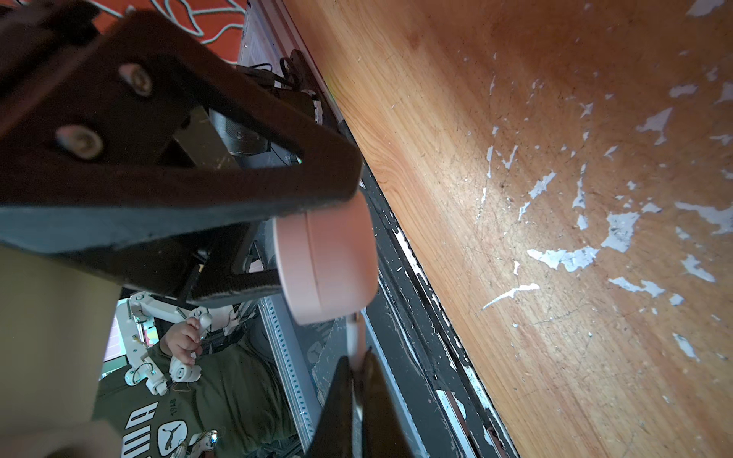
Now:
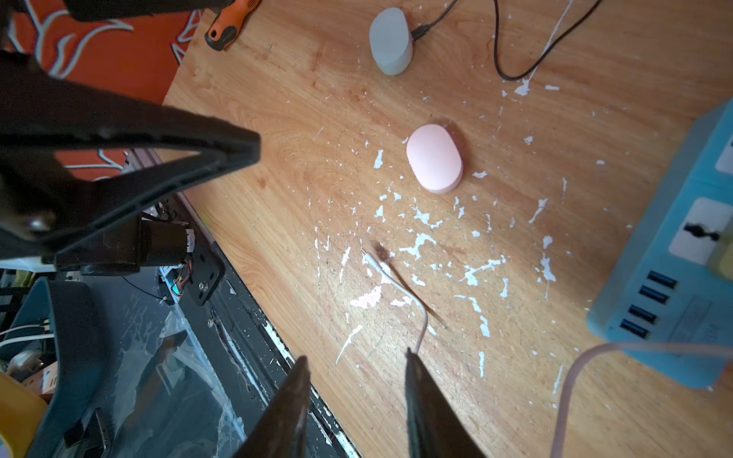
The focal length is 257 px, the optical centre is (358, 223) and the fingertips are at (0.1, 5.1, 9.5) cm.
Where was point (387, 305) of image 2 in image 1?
[599, 279]
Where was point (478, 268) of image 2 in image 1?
out of view
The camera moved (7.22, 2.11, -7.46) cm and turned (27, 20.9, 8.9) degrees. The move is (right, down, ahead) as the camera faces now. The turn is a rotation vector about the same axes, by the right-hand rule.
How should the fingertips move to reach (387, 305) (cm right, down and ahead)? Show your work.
In image 1: (599, 279)
Lens distortion: small
Corrected for the turn = (599, 279) rotated by (-27, -20.9, -8.9) degrees = (501, 365)
Shift in x = 501 - 387 = 114 px
Pixels from centre = 501 - 358 = 143 px
Depth = (focal length * move right - pixels from centre * move ahead) / shift = (257 * 7.22 - 143 * (-7.46)) / 114 = (1855.54 - (-1066.78)) / 114 = 2922.32 / 114 = 25.6 cm
Right of the camera ~ 2.8 cm
Down from the camera ~ 7.7 cm
Offset = (right, down, depth) - fingertips = (2.8, 7.7, 25.6) - (0.1, 5.1, 9.5) = (2.7, 2.6, 16.1) cm
Would the fingertips close on that exact spot? no
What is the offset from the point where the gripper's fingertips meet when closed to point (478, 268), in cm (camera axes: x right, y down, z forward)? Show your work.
In image 1: out of view, so can't triangulate
Depth ~ 22.3 cm
Right of the camera ~ 10.4 cm
Down from the camera ~ 3.7 cm
Offset = (right, down, depth) - fingertips = (10.4, 3.7, 22.3) - (0.1, 5.1, 9.5) = (10.3, -1.4, 12.8) cm
Would the fingertips close on that exact spot? no
